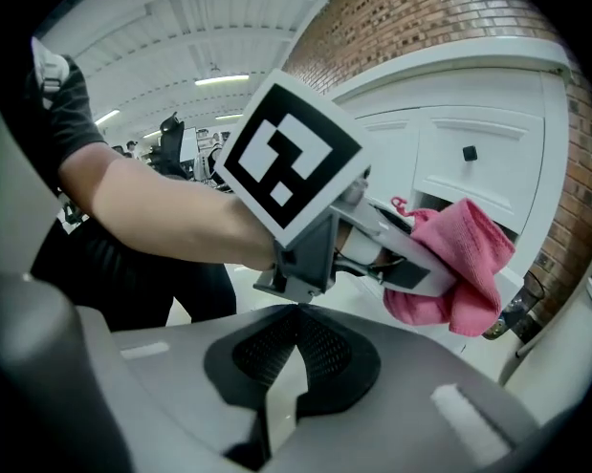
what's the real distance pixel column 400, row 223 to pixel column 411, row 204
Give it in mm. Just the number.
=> 330
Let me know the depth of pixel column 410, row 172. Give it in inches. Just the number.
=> 12.3
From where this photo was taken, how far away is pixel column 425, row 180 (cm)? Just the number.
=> 27.9
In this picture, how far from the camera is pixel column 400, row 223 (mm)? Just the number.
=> 120
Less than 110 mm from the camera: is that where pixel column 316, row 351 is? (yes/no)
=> Yes.
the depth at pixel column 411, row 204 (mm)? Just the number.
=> 342
